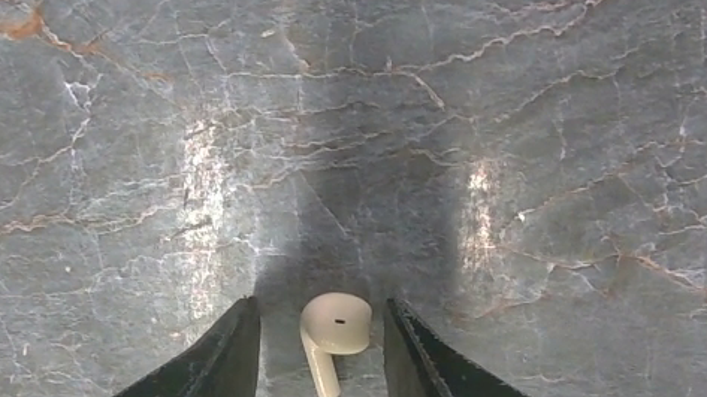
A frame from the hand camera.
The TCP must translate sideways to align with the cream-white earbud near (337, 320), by 0.4 centimeters to the right.
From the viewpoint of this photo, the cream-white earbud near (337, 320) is 14.7 centimeters away.
